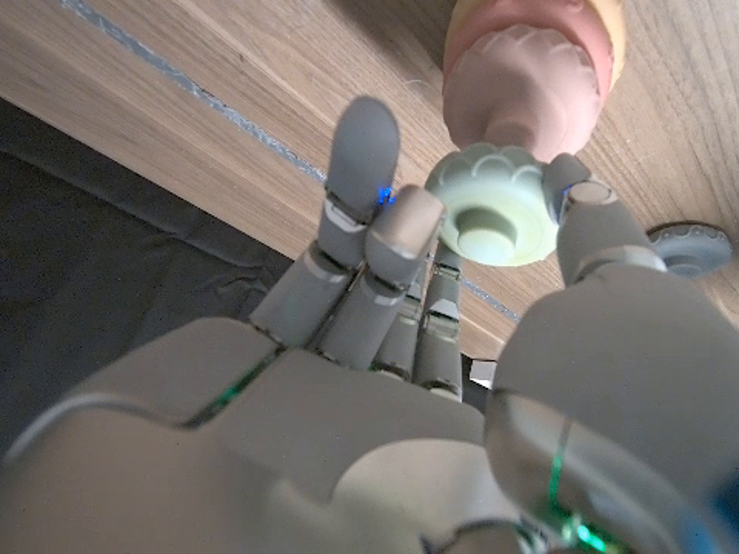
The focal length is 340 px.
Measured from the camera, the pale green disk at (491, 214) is 0.127 metres away.
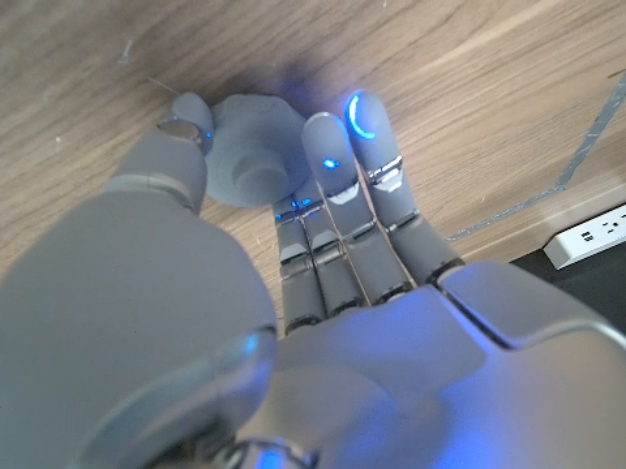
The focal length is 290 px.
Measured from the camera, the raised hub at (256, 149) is 0.133 metres away.
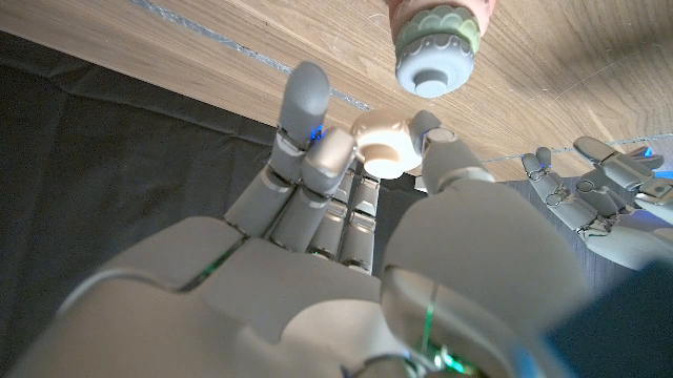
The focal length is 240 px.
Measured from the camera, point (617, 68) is 0.266 metres away.
